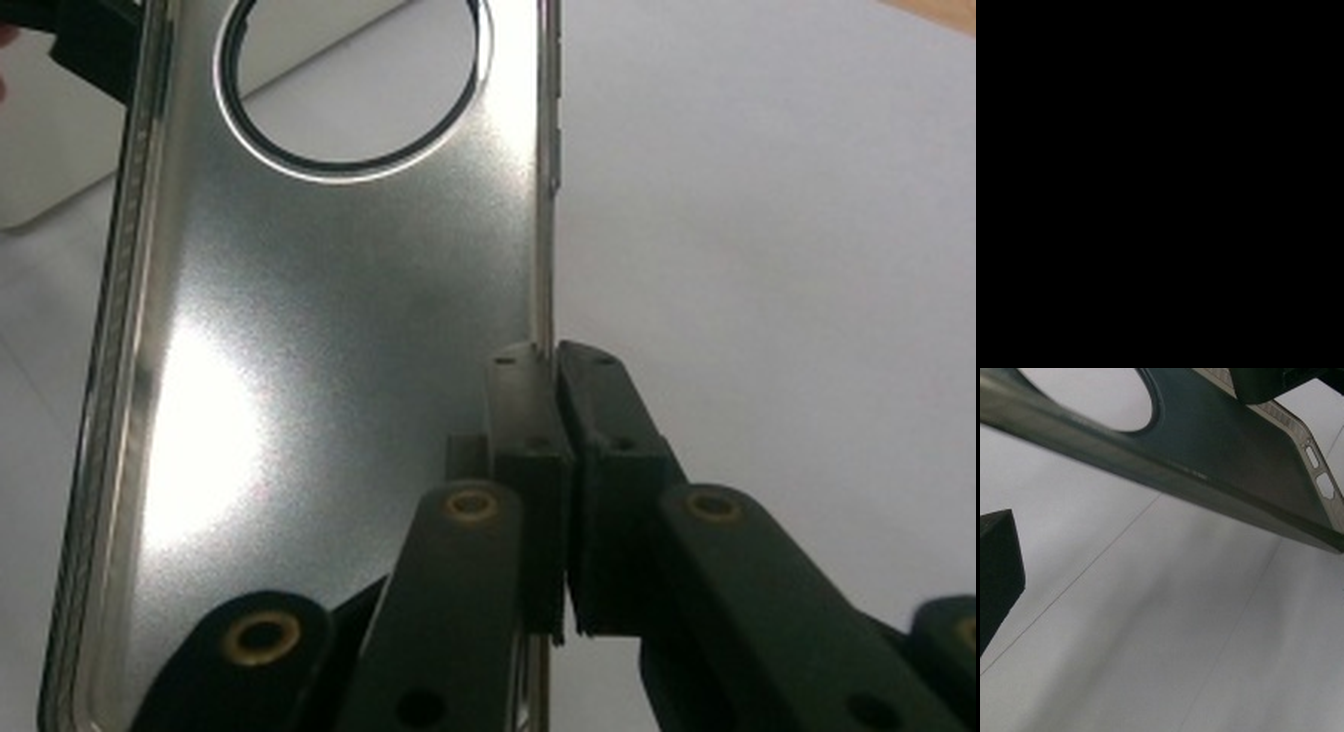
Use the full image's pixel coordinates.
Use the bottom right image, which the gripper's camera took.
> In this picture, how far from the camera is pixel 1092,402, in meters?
around 0.262 m
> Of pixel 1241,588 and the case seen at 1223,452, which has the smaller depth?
the case seen at 1223,452
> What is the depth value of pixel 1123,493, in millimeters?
around 228 mm
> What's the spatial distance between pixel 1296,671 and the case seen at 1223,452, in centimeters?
around 15.2 cm
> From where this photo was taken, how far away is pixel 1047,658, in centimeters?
around 16.3 cm
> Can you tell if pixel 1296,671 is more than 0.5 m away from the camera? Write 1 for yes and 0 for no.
0
